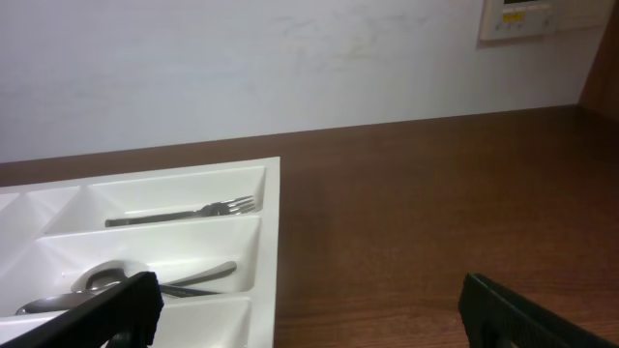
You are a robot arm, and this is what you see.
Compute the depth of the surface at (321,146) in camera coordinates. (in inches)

22.4 inches

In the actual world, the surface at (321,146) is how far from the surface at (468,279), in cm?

48.5 centimetres

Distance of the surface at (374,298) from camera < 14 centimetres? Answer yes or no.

no

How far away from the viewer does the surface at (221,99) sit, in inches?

23.3 inches

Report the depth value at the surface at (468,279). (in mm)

91 millimetres

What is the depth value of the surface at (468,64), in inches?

23.0 inches

